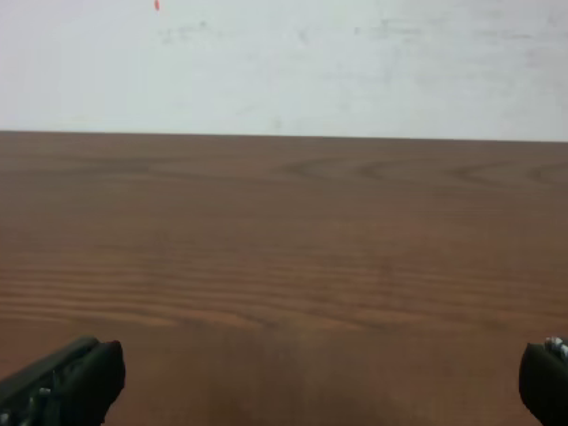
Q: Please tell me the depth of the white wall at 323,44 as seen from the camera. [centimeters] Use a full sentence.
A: In camera coordinates, the white wall at 323,44 has a depth of 54.9 centimeters.
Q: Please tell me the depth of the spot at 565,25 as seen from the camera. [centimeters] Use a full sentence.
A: In camera coordinates, the spot at 565,25 has a depth of 50.6 centimeters.
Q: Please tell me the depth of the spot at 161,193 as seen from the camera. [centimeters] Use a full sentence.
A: In camera coordinates, the spot at 161,193 has a depth of 49.2 centimeters.
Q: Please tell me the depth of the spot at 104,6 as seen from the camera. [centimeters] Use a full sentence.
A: In camera coordinates, the spot at 104,6 has a depth of 55.3 centimeters.
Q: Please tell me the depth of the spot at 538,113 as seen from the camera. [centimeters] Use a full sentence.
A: In camera coordinates, the spot at 538,113 has a depth of 56.6 centimeters.
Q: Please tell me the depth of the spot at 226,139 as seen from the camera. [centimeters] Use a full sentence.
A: In camera coordinates, the spot at 226,139 has a depth of 61.5 centimeters.
